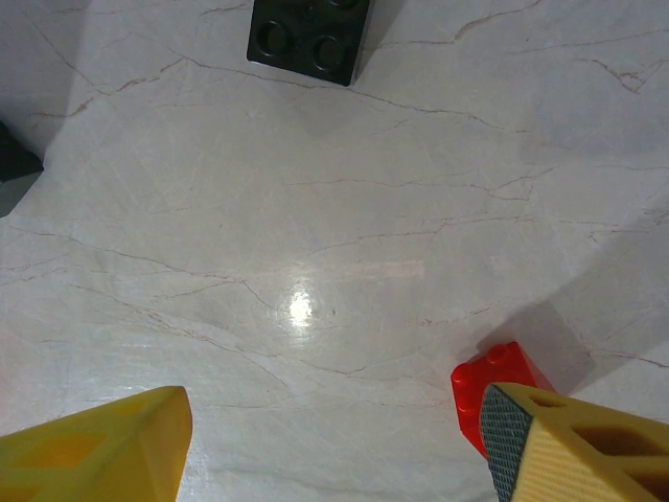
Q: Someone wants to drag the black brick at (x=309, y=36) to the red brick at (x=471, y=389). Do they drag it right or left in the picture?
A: right
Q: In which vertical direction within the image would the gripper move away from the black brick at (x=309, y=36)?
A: down
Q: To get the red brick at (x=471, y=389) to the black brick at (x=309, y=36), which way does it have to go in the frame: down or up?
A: up
